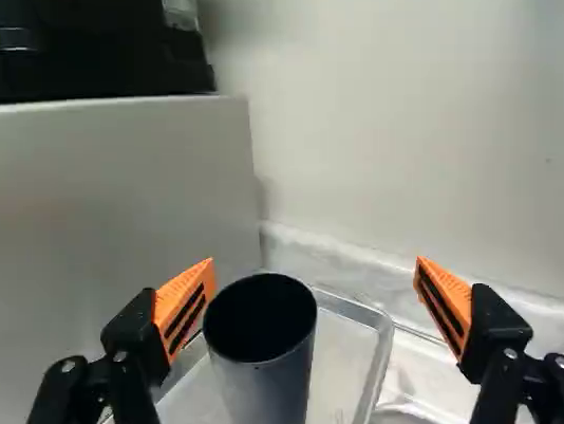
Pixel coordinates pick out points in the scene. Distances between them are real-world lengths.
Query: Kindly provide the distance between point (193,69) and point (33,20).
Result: 139 millimeters
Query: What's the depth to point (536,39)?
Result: 210 millimeters
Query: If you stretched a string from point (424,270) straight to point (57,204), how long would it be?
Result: 262 millimeters
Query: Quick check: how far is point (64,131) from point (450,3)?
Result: 370 millimeters
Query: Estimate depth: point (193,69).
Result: 303 millimeters
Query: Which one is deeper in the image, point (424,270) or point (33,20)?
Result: point (33,20)
